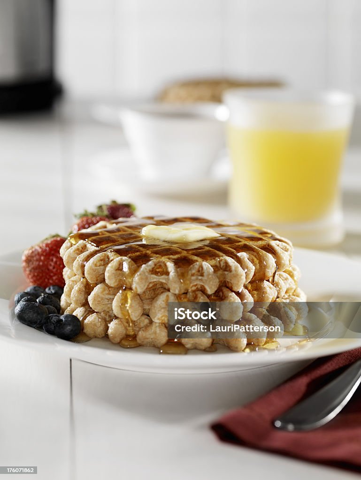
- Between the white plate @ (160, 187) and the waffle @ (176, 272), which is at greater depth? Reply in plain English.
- The more distant is the white plate.
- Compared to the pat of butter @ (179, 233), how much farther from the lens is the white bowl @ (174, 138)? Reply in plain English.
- The white bowl @ (174, 138) is farther by 10.6 inches.
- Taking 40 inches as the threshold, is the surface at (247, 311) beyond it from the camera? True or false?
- False
